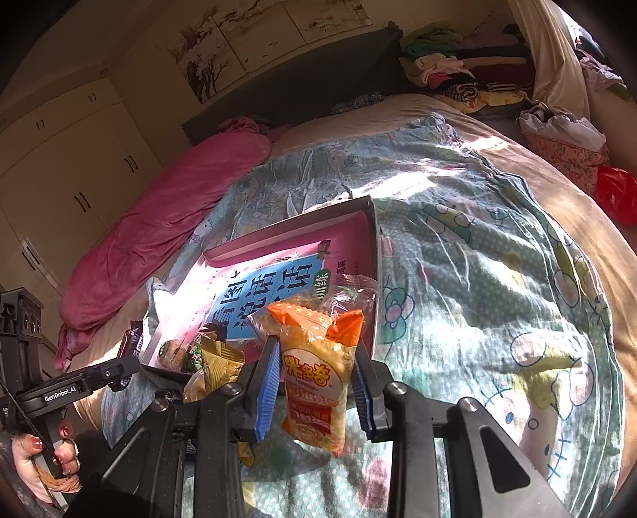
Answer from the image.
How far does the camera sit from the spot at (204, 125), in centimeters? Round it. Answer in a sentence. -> From the lens, the spot at (204, 125) is about 185 centimeters away.
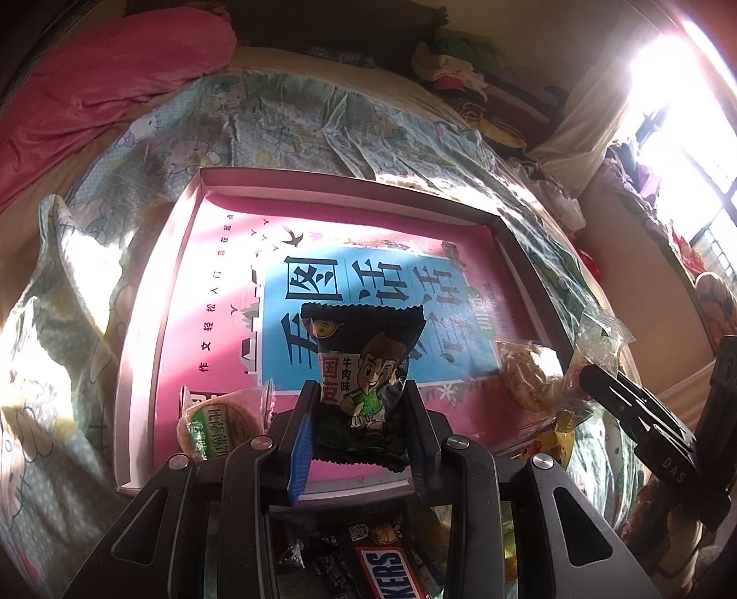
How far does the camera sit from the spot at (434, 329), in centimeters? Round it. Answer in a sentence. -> From the lens, the spot at (434, 329) is about 19 centimeters away.
